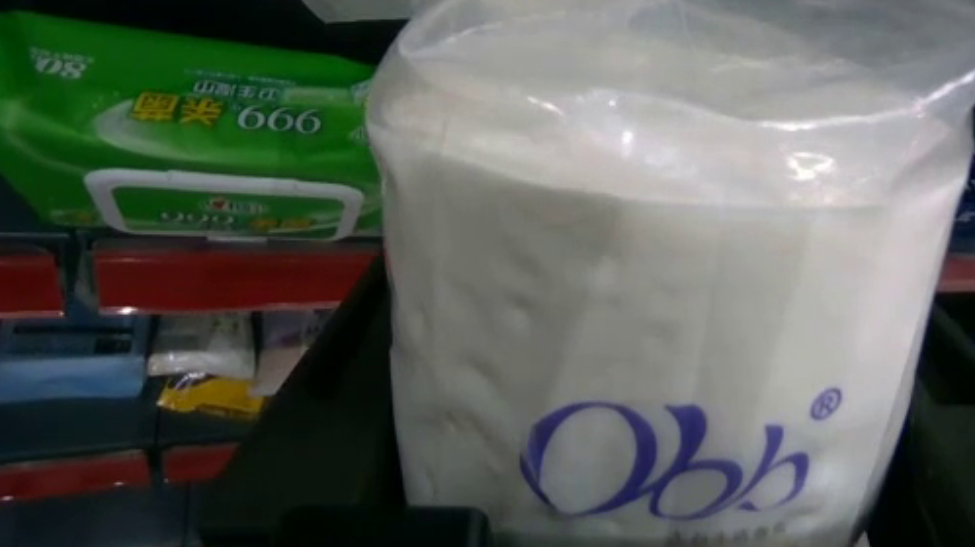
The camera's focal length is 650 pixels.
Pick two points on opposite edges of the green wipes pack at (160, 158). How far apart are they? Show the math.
Real size ~ 9.7 cm
Edge pixels: (151, 233), (176, 36)
Size in the image = sqrt((176 - 151)**2 + (233 - 36)**2) = 199 px
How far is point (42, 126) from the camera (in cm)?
25.5
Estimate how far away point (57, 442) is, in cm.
62.9
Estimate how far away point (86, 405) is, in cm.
64.8
